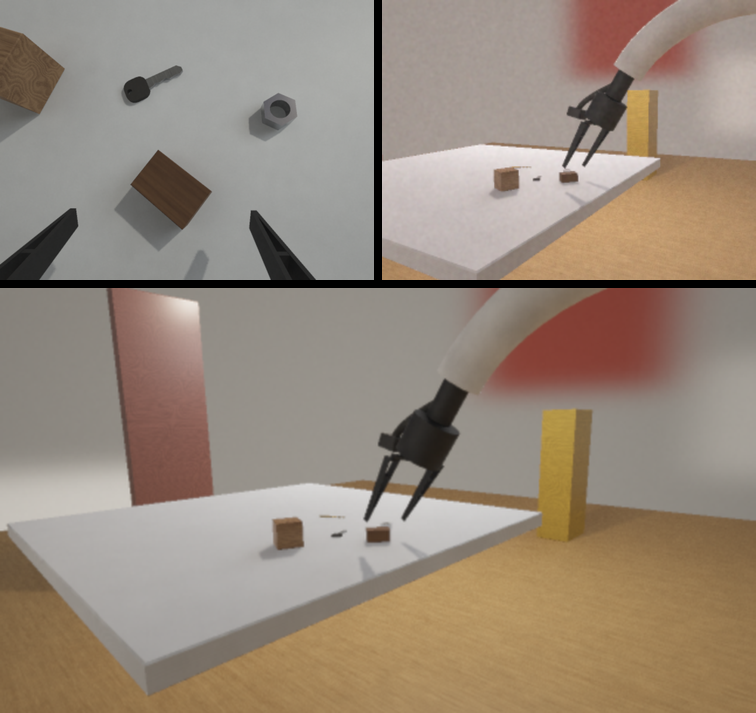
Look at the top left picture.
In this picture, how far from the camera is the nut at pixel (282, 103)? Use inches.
roughly 5.7 inches
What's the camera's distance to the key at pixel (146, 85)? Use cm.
roughly 16.5 centimetres
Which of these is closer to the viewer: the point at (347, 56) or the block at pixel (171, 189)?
the block at pixel (171, 189)
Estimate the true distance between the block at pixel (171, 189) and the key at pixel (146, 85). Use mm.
roughly 82 millimetres
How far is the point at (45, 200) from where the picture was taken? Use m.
roughly 0.157 metres
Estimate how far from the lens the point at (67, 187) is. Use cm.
roughly 15.7 centimetres
